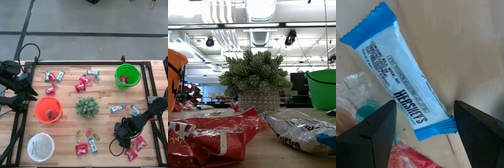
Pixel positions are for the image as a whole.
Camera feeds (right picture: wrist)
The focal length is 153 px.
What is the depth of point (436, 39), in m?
0.10
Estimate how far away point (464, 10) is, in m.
0.09
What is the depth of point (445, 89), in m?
0.11
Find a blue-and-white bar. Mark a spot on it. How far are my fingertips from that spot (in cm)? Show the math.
Where the fingertips would meet: at (429, 109), depth ≈ 10.9 cm
Blue-and-white bar: at (402, 88), depth ≈ 10.3 cm
Forward = object depth - fingertip depth = 10.3 - 10.9 = -0.6 cm
Right of the fingertips ≈ -1.9 cm
Down from the fingertips ≈ -1.5 cm
Total distance = sqrt(forward^2 + right^2 + down^2) = sqrt((-0.6)^2 + (-1.9)^2 + (-1.5)^2) = 2.5 cm
